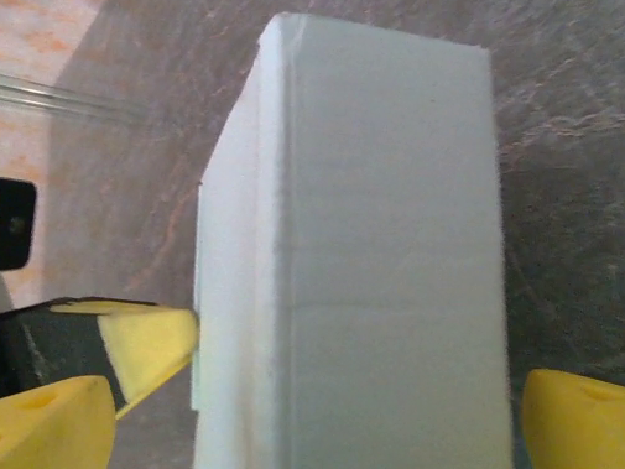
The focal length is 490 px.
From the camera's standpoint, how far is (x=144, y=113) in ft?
1.286

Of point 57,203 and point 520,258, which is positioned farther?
point 57,203

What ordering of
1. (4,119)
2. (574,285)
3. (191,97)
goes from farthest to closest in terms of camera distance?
(4,119) → (191,97) → (574,285)

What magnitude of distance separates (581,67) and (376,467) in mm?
116

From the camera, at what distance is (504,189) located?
0.143m

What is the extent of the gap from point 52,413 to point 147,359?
0.403 ft

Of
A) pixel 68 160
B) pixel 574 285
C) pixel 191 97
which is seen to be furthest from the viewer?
pixel 68 160

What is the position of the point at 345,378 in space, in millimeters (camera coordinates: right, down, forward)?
(5, 20, 68)

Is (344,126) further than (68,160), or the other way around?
(68,160)

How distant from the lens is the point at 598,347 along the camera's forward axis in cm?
12.1

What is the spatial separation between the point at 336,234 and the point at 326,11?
0.576 feet

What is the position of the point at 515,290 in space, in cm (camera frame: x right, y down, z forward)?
(5.8, 1.6, 13.9)

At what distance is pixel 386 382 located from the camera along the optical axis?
0.227ft

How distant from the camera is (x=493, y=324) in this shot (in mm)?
74

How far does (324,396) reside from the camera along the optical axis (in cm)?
6.7

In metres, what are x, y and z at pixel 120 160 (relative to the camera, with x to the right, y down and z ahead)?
(-0.173, -0.067, 0.432)

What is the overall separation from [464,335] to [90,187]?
508 mm

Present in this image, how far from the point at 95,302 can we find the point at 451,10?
0.194 metres

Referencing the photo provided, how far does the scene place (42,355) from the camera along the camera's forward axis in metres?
0.192

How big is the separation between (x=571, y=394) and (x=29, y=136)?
0.809 meters

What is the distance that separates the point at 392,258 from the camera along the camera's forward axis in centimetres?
7.1

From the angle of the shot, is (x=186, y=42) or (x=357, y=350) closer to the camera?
(x=357, y=350)

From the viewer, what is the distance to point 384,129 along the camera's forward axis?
73 millimetres
